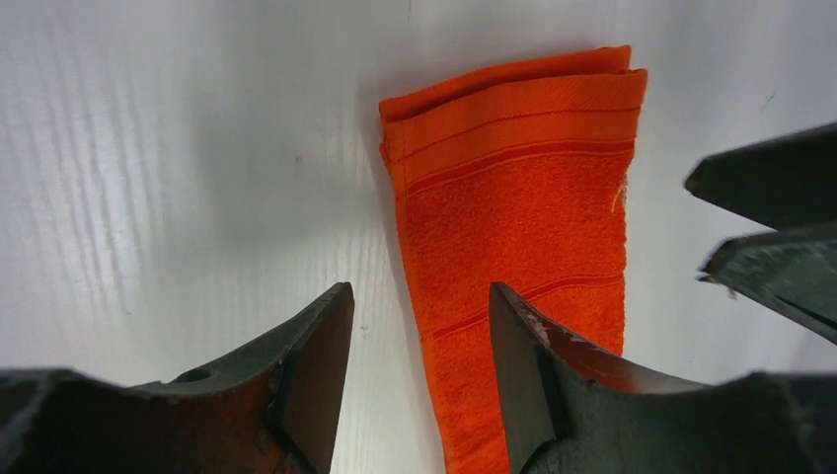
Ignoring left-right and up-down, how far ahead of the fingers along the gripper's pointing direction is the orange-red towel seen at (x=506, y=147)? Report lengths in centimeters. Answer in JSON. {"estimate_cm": 6.6}
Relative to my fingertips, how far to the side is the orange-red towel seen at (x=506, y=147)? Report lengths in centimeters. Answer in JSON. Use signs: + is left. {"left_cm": -3.7}
